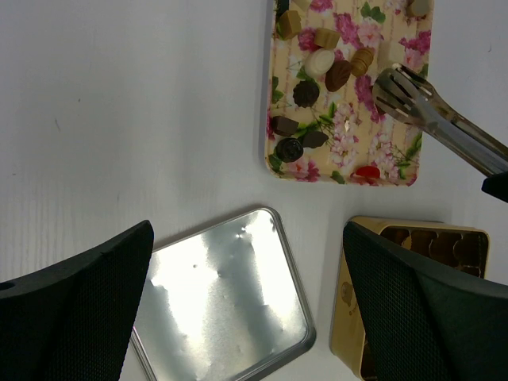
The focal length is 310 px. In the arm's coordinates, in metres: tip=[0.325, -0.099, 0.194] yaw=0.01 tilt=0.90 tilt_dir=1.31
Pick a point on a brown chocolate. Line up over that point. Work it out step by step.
Brown chocolate: at (284, 126)
Where the gripper would land: (191, 206)
Error right in the picture ≈ 0.092 m
Error up in the picture ≈ 0.082 m
Picture right, in the arm's axes = (cos(yaw), sin(yaw)) = (cos(0.01), sin(0.01)) = (1.000, 0.010)
Picture up, in the arm's axes = (-sin(yaw), cos(yaw)) = (-0.010, 1.000)
Move = error right × picture right + error up × picture up = 0.092 × (1.000, 0.010) + 0.082 × (-0.010, 1.000) = (0.091, 0.083) m
Goal = tip + move = (0.325, -0.099) + (0.091, 0.083) = (0.416, -0.016) m
Length of the move = √(0.091² + 0.083²) = 0.123 m
Already lined up (within 0.02 m)? 0.123 ≥ 0.02, so no
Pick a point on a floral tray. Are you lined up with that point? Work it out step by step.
Floral tray: at (366, 138)
Where the gripper would land: (191, 206)
Error right in the picture ≈ 0.210 m
Error up in the picture ≈ 0.079 m
Picture right, in the arm's axes = (cos(yaw), sin(yaw)) = (cos(0.01), sin(0.01)) = (1.000, 0.010)
Picture up, in the arm's axes = (-sin(yaw), cos(yaw)) = (-0.010, 1.000)
Move = error right × picture right + error up × picture up = 0.210 × (1.000, 0.010) + 0.079 × (-0.010, 1.000) = (0.209, 0.081) m
Goal = tip + move = (0.325, -0.099) + (0.209, 0.081) = (0.534, -0.018) m
Length of the move = √(0.209² + 0.081²) = 0.224 m
Lined up (within 0.02 m)? 0.224 ≥ 0.02, so no
